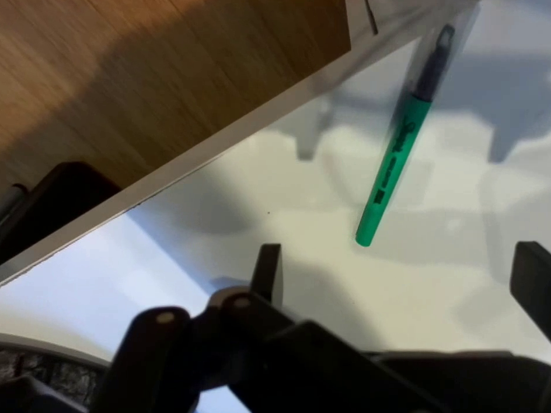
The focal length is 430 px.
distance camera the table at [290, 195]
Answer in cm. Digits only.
23.0
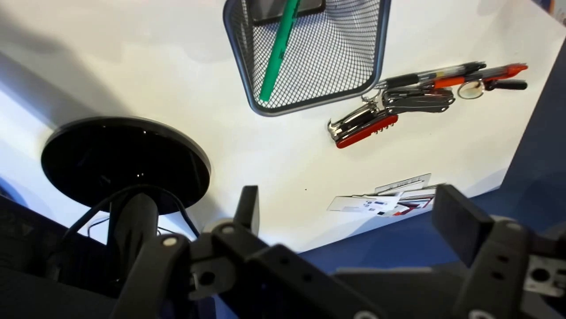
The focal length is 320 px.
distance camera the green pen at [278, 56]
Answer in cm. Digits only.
24.6
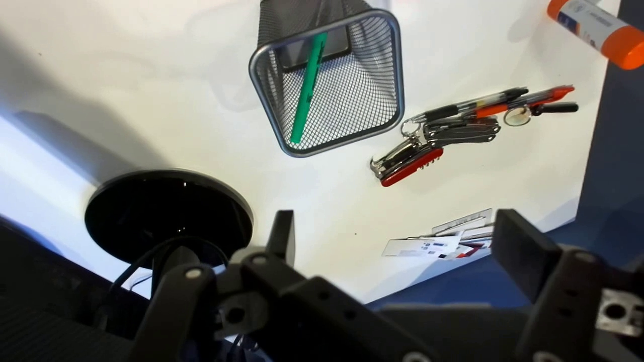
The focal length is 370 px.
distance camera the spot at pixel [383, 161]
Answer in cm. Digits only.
47.2
